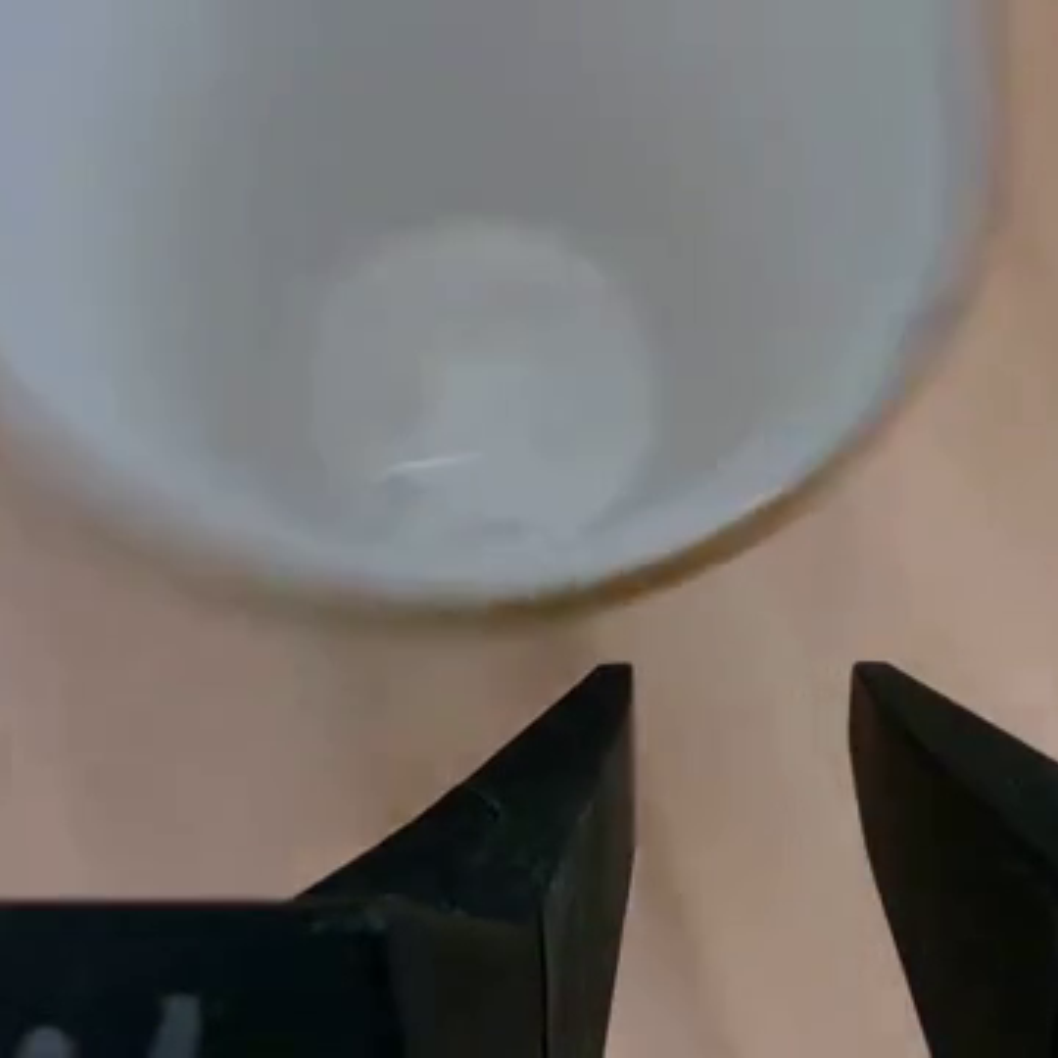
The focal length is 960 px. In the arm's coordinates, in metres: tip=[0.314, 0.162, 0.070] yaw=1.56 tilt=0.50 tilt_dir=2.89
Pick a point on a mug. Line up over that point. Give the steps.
Mug: pixel (430, 292)
Going straight down, the gripper lands at: (657, 679)
Offset right in the image ≈ -0.048 m
Offset up in the image ≈ 0.077 m
Image right, in the arm's axes = (cos(yaw), sin(yaw)) = (cos(1.56), sin(1.56)) = (0.011, 1.000)
Image up, in the arm's axes = (-sin(yaw), cos(yaw)) = (-1.000, 0.011)
Move = offset right · image right + offset up · image up = -0.048 · (0.011, 1.000) + 0.077 · (-1.000, 0.011) = (-0.078, -0.047) m
Target = tip + move = (0.314, 0.162) + (-0.078, -0.047) = (0.236, 0.115) m
Distance to move = √((-0.078)² + (-0.047)²) = 0.091 m
Lined up already (within 0.02 m)? 0.091 ≥ 0.02, so no
